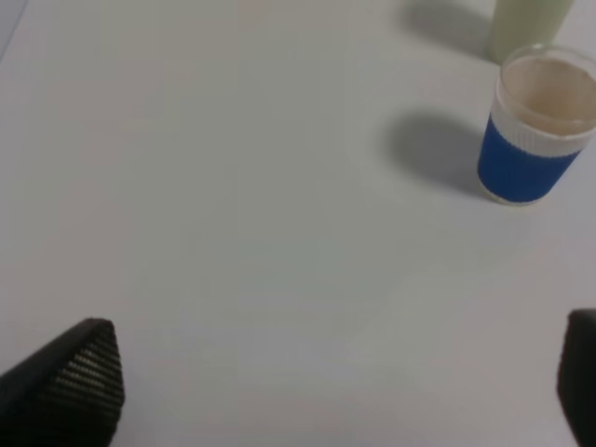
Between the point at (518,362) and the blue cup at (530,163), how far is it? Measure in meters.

Approx. 0.13m.

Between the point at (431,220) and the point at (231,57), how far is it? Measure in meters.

Approx. 0.23m.

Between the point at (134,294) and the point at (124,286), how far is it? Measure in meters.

Approx. 0.01m.

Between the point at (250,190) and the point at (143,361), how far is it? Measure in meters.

Approx. 0.14m.

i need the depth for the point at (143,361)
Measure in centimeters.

Approx. 35cm.

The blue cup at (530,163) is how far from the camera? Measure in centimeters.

Approx. 36cm.

